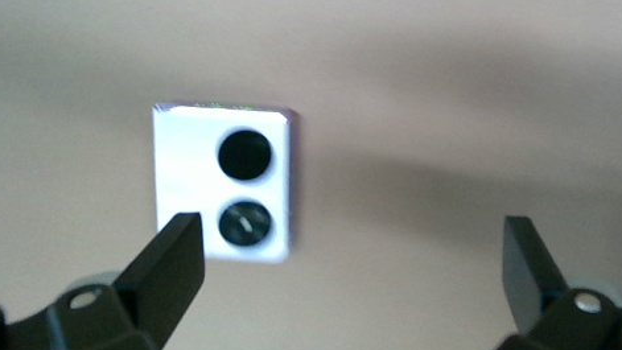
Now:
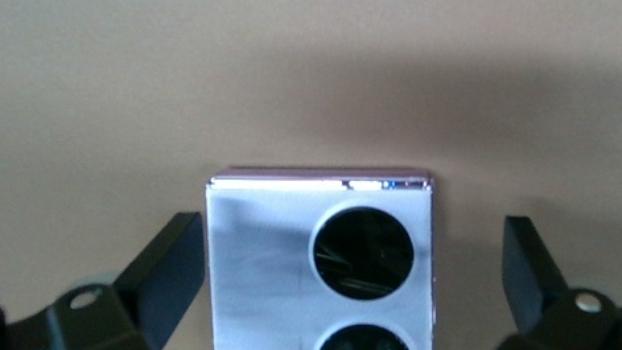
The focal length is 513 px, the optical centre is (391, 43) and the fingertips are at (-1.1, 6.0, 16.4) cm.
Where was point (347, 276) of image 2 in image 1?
[235, 167]
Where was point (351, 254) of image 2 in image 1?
[238, 154]
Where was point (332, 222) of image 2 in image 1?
[231, 139]
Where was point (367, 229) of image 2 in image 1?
[247, 141]
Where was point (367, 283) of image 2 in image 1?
[245, 171]
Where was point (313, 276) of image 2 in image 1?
[216, 166]
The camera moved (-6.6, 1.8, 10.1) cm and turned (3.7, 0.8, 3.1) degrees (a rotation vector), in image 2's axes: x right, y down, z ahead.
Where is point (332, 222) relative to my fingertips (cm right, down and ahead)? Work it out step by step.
In image 1: (231, 139)
Lens distortion: small
Corrected for the turn = (231, 139) rotated by (-3.7, -0.8, -3.1) degrees = (227, 183)
Shift in x = 227 − 332 = -105 px
Pixels from centre = 227 − 391 = -164 px
Depth = (focal length × move right − pixels from centre × move ahead) ÷ shift = (513 × (-6.6) − (-164) × 10.1) ÷ (-105) = (-3385.8 − (-1656.4)) ÷ (-105) = -1729.4 ÷ (-105) = 16.5 cm
Right of the camera = (x − centre x) × depth ÷ focal length = (332 − 391) × 16.5 ÷ 513 = -1.9 cm
Down from the camera = (y − centre y) × depth ÷ focal length = (222 − 43) × 16.5 ÷ 513 = 5.8 cm
Offset = (right, down, depth) − fingertips = (-1.9, 5.8, 16.5) − (-1.1, 6.0, 16.4) = (-0.8, -0.2, 0.1) cm
Would closing now pinch that exact spot? yes
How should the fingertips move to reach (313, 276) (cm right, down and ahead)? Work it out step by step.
In image 1: (216, 166)
Lens distortion: small
Corrected for the turn = (216, 166) rotated by (-3.7, -0.8, -3.1) degrees = (213, 212)
Shift in x = 213 − 313 = -100 px
Pixels from centre = 213 − 391 = -178 px
Depth = (focal length × move right − pixels from centre × move ahead) ÷ shift = (513 × (-6.6) − (-178) × 10.1) ÷ (-100) = (-3385.8 − (-1797.8)) ÷ (-100) = -1588 ÷ (-100) = 15.9 cm
Right of the camera = (x − centre x) × depth ÷ focal length = (313 − 391) × 15.9 ÷ 513 = -2.4 cm
Down from the camera = (y − centre y) × depth ÷ focal length = (276 − 43) × 15.9 ÷ 513 = 7.2 cm
Offset = (right, down, depth) − fingertips = (-2.4, 7.2, 15.9) − (-1.1, 6.0, 16.4) = (-1.3, 1.2, -0.5) cm
Would closing now pinch that exact spot? maybe
